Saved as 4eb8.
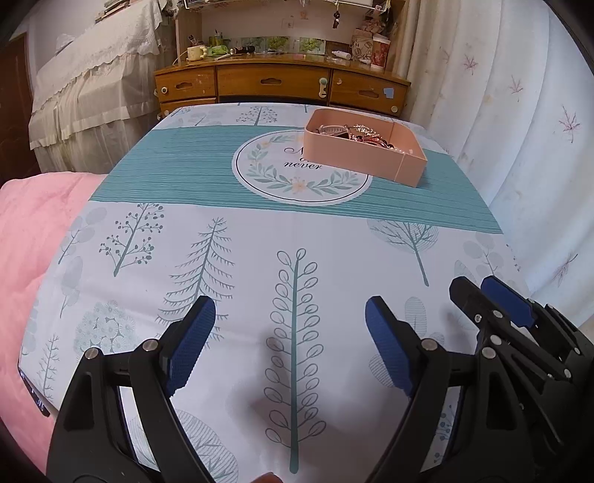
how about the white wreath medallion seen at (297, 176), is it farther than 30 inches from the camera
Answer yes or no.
no
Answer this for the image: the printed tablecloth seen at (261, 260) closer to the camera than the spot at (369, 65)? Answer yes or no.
yes
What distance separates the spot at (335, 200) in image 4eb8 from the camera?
10.4 inches
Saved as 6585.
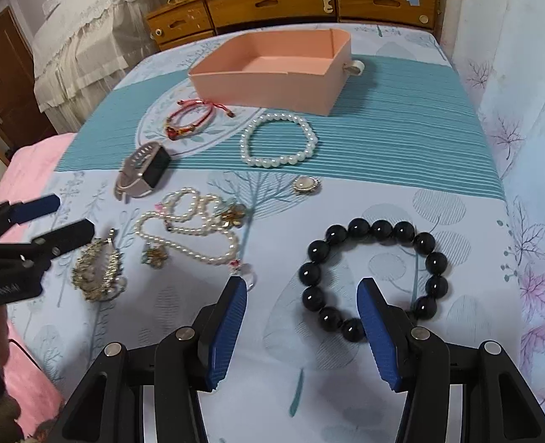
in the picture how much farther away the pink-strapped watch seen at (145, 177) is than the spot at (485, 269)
3.7 inches
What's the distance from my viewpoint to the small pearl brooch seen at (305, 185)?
7.7 inches
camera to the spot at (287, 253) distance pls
6.9 inches
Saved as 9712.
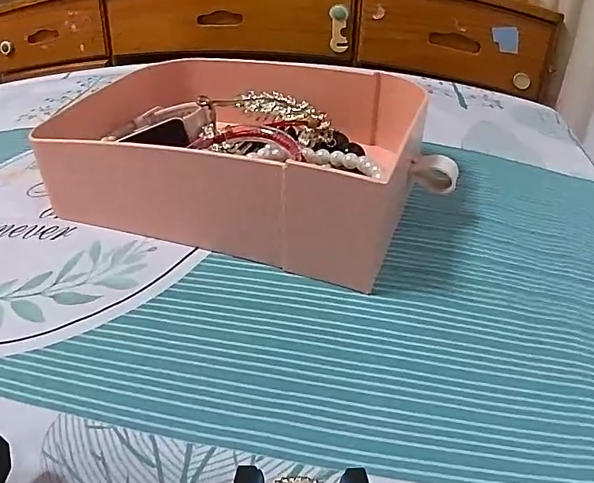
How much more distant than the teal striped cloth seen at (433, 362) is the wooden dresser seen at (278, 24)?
26.9 inches
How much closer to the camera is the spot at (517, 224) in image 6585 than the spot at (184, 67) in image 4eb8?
20.3 inches
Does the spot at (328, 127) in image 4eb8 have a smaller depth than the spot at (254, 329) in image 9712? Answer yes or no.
no
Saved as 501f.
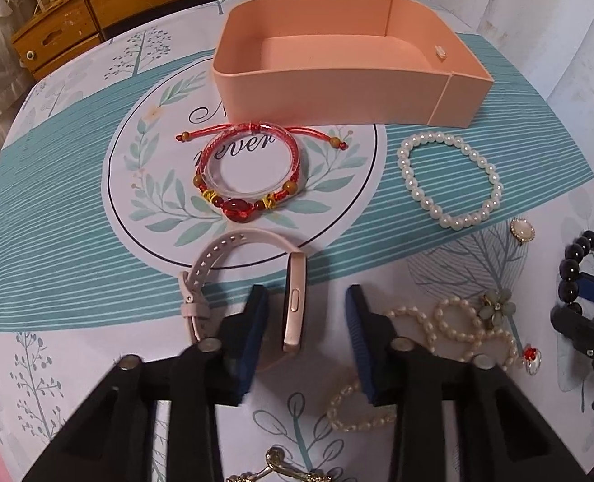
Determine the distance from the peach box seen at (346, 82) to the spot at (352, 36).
5.1 inches
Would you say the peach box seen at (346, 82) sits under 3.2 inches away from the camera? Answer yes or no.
no
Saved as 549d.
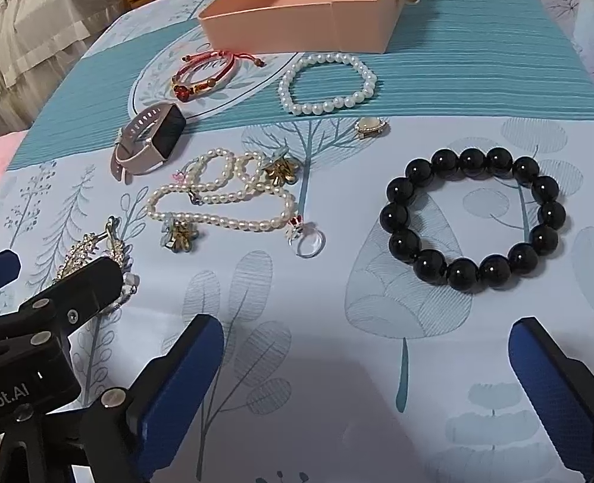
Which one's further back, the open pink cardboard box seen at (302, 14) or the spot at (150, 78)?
the spot at (150, 78)
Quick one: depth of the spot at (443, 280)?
6.3 inches
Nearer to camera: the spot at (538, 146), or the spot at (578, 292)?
the spot at (578, 292)
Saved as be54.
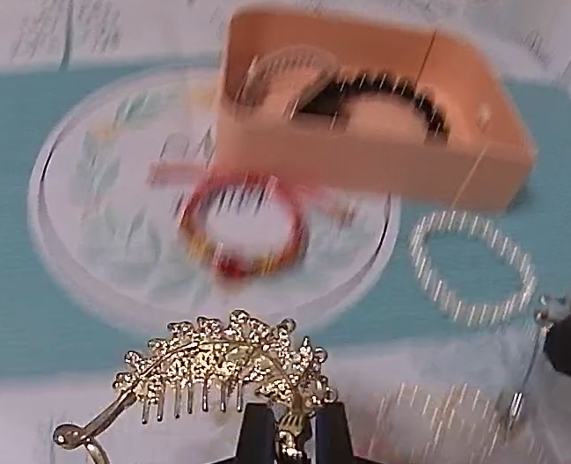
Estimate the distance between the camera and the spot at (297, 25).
13.8 inches
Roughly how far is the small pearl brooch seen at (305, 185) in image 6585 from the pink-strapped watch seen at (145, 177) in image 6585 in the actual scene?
6.1 inches
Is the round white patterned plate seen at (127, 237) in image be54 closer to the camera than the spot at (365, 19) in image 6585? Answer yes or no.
yes
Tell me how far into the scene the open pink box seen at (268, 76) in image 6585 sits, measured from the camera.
8.7 inches
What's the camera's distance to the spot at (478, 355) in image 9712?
6.4 inches
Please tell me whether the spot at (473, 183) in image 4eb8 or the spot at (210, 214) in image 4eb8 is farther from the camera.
the spot at (473, 183) in image 4eb8
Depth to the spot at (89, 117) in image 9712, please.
10.0 inches
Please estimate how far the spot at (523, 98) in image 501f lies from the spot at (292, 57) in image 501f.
9.5 inches
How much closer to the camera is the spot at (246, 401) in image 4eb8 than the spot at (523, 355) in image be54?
4.9 inches
